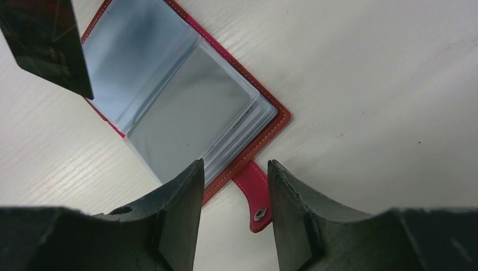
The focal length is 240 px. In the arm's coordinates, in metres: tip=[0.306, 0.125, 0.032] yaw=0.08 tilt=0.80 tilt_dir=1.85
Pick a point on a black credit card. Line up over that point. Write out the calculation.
Black credit card: pixel (39, 27)
Going straight down, the gripper lands at: (241, 157)
Gap right in the picture ~ -0.094 m
Gap up in the picture ~ 0.074 m
Picture right, in the arm's axes = (cos(yaw), sin(yaw)) = (cos(0.08), sin(0.08)) = (0.997, 0.080)
Picture up, in the arm's axes = (-sin(yaw), cos(yaw)) = (-0.080, 0.997)
Move = gap right * picture right + gap up * picture up = -0.094 * (0.997, 0.080) + 0.074 * (-0.080, 0.997) = (-0.100, 0.066) m
Goal = tip + move = (0.306, 0.125) + (-0.100, 0.066) = (0.206, 0.191) m
Length of the move = sqrt((-0.100)**2 + 0.066**2) = 0.120 m
Already lined up (within 0.02 m)? 0.120 >= 0.02, so no
